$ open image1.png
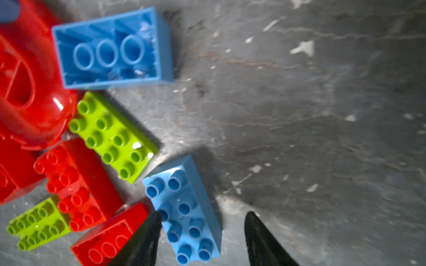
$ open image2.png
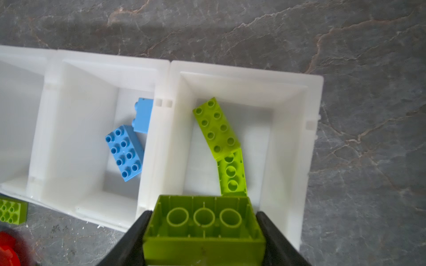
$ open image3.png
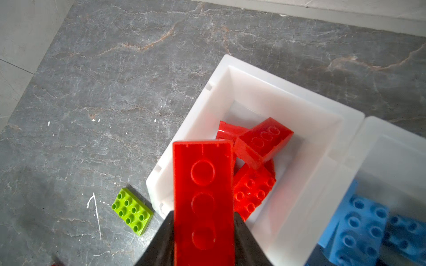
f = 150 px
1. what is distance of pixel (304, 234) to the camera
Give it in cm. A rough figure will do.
It's about 10cm away.
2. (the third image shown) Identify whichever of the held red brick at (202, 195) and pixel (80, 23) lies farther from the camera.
My answer is pixel (80, 23).
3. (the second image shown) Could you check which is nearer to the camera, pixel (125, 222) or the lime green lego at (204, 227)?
Going with the lime green lego at (204, 227).
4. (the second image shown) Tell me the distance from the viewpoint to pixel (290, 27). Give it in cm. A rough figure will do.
It's roughly 19cm from the lens.
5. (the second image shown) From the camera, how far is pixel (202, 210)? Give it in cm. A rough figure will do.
Close to 8cm.
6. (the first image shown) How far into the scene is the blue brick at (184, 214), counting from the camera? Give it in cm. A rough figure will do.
Looks like 9cm.
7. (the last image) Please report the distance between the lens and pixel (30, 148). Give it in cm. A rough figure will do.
33cm.
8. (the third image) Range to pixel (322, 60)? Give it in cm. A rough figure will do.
19cm from the camera.
